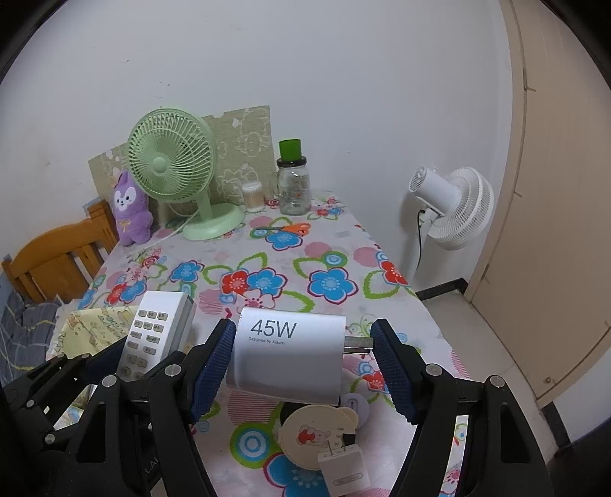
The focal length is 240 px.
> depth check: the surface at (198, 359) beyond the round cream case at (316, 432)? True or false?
false
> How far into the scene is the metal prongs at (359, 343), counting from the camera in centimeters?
Roughly 10.9cm.
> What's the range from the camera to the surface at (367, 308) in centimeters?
The depth is 33.6cm.
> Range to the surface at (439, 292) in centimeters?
Somewhere near 122.3cm.
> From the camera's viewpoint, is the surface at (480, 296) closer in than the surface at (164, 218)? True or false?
false
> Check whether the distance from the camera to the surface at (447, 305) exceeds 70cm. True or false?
true
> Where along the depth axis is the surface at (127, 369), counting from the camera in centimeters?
I'd say 11.1cm.
